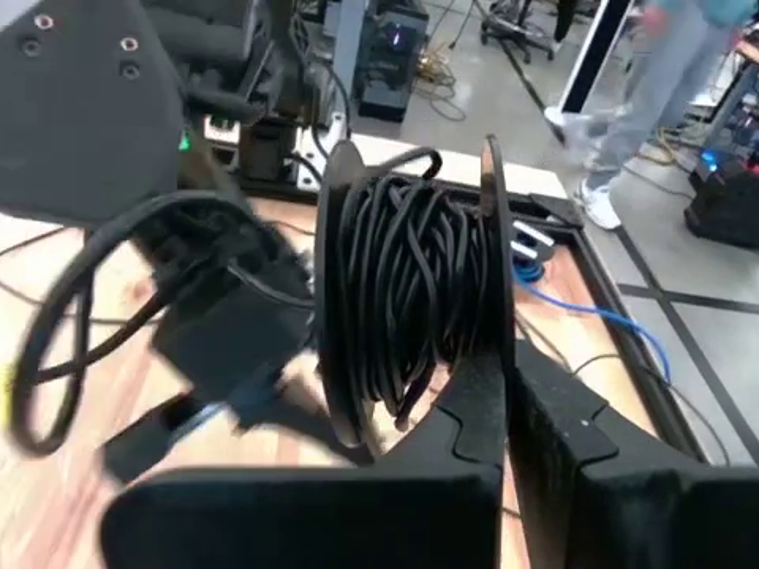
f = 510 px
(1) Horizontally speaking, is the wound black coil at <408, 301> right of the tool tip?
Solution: no
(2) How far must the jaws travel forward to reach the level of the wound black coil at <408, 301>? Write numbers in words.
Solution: eight millimetres
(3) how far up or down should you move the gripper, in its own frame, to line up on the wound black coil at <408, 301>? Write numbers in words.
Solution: twelve millimetres up
